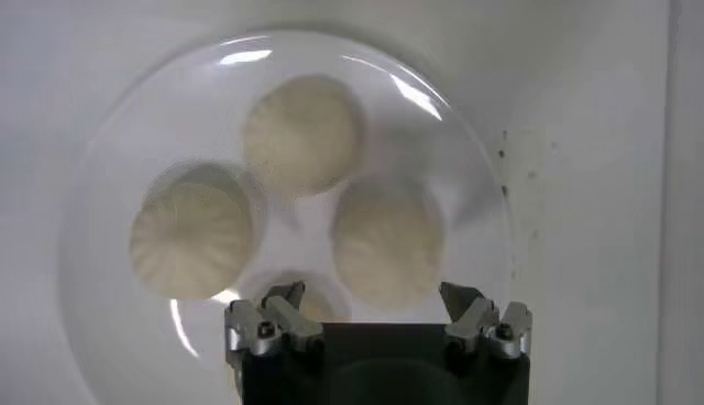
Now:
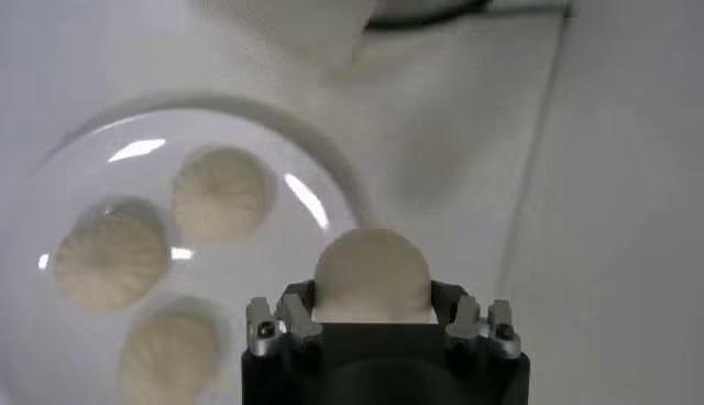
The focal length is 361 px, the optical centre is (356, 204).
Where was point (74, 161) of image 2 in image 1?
[114, 116]
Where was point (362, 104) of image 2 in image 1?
out of view
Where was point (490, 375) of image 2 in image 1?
on the gripper
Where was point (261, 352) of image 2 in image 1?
on the gripper
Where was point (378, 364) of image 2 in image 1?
on the gripper
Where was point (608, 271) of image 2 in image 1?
out of view
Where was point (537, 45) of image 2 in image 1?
out of view
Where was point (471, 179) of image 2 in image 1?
out of view
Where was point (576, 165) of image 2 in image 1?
out of view
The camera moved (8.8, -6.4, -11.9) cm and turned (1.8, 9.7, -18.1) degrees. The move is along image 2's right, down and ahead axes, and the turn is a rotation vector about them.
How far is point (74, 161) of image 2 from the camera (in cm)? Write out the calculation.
Same point in image 1: (114, 116)
Lens distortion: small
Corrected for the turn = (114, 116) rotated by (-1.8, -9.7, 18.1) degrees = (63, 27)
Disparity in y = 27 - 161 = -134 px
Pixels from centre = 27 - 204 = -177 px
Depth = (focal length · move down - pixels from centre · move ahead) / disparity = (361 · (-6.4) - (-177) · (-11.9)) / (-134) = (-2310.4 - 2106.3) / (-134) = -4416.7 / (-134) = 33.0 cm
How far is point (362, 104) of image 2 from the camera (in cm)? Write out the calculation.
Same point in image 1: out of view, so can't triangulate
Estimated depth ≈ 41.7 cm
